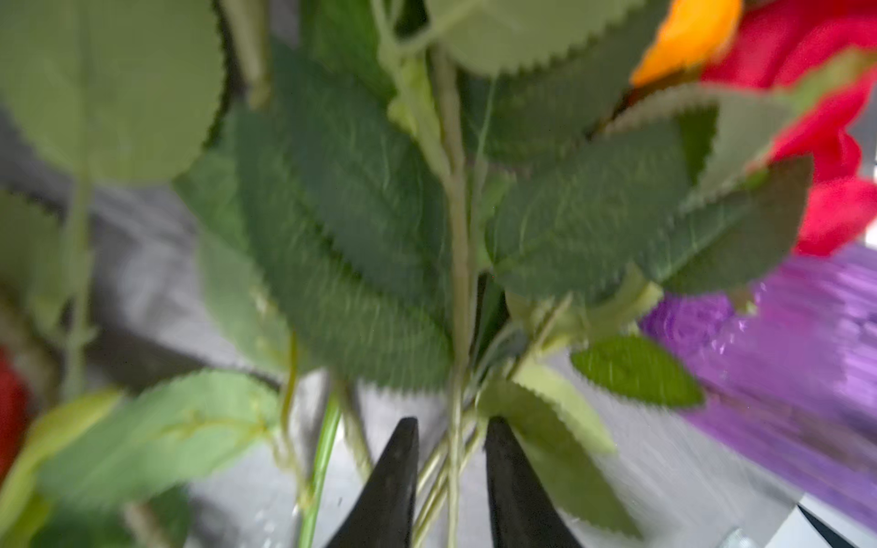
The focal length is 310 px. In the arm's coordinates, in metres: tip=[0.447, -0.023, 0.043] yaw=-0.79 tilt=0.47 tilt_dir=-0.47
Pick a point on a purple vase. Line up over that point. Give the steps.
Purple vase: at (784, 366)
Going straight down, the gripper lands at: (418, 385)
Offset right in the image ≈ 0.131 m
Offset up in the image ≈ 0.003 m
Image right, in the arm's axes = (cos(yaw), sin(yaw)) = (cos(-0.79), sin(-0.79)) = (0.704, -0.710)
Image up, in the arm's axes = (-sin(yaw), cos(yaw)) = (0.710, 0.704)
Move = offset right * image right + offset up * image up = 0.131 * (0.704, -0.710) + 0.003 * (0.710, 0.704) = (0.094, -0.091) m
Target = tip + move = (0.447, -0.023) + (0.094, -0.091) = (0.541, -0.114) m
Distance to move = sqrt(0.094^2 + (-0.091)^2) = 0.131 m
Lined up before the move (within 0.02 m)? 0.131 >= 0.02, so no
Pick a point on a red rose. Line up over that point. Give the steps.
Red rose: at (793, 33)
Going straight down, the gripper lands at: (418, 385)
Offset right in the image ≈ 0.082 m
Offset up in the image ≈ 0.104 m
Image right, in the arm's axes = (cos(yaw), sin(yaw)) = (cos(-0.79), sin(-0.79)) = (0.704, -0.710)
Image up, in the arm's axes = (-sin(yaw), cos(yaw)) = (0.710, 0.704)
Move = offset right * image right + offset up * image up = 0.082 * (0.704, -0.710) + 0.104 * (0.710, 0.704) = (0.132, 0.015) m
Target = tip + move = (0.447, -0.023) + (0.132, 0.015) = (0.579, -0.008) m
Distance to move = sqrt(0.132^2 + 0.015^2) = 0.133 m
Lined up before the move (within 0.02 m)? 0.133 >= 0.02, so no
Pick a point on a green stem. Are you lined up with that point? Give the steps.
Green stem: at (333, 408)
Going straight down, the gripper lands at: (418, 385)
Offset right in the image ≈ -0.031 m
Offset up in the image ≈ 0.004 m
Image right, in the arm's axes = (cos(yaw), sin(yaw)) = (cos(-0.79), sin(-0.79)) = (0.704, -0.710)
Image up, in the arm's axes = (-sin(yaw), cos(yaw)) = (0.710, 0.704)
Move = offset right * image right + offset up * image up = -0.031 * (0.704, -0.710) + 0.004 * (0.710, 0.704) = (-0.019, 0.025) m
Target = tip + move = (0.447, -0.023) + (-0.019, 0.025) = (0.428, 0.002) m
Distance to move = sqrt((-0.019)^2 + 0.025^2) = 0.031 m
Lined up (within 0.02 m)? 0.031 >= 0.02, so no
